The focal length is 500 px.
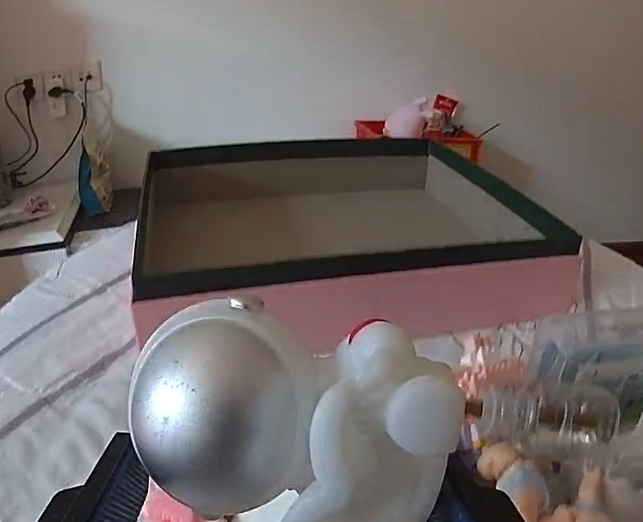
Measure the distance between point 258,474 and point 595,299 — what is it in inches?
13.23

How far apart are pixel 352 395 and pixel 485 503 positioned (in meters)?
0.035

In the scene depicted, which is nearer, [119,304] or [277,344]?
[277,344]

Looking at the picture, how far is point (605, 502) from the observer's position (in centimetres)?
14.6

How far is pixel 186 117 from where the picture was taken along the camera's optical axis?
136.7 cm

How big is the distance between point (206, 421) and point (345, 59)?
4.820 feet

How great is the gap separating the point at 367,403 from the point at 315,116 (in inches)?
57.52

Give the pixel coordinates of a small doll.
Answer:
[526,476]

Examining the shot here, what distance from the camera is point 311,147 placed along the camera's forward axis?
469 mm

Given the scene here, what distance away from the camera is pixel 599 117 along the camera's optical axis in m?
1.720

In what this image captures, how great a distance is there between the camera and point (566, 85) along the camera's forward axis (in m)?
1.625

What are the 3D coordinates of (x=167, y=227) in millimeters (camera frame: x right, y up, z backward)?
(-128, 29, -406)

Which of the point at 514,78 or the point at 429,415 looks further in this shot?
the point at 514,78

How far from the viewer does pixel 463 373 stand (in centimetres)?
21.5

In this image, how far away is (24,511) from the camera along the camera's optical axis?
167 mm

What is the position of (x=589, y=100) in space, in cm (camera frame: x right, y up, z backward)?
(103.5, 63.6, -167.6)

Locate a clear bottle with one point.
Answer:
(542, 419)

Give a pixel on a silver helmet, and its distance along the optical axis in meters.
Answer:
(289, 427), 0.087 meters

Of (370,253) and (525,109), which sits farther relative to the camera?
(525,109)

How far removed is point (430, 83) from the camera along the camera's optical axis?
151.0cm
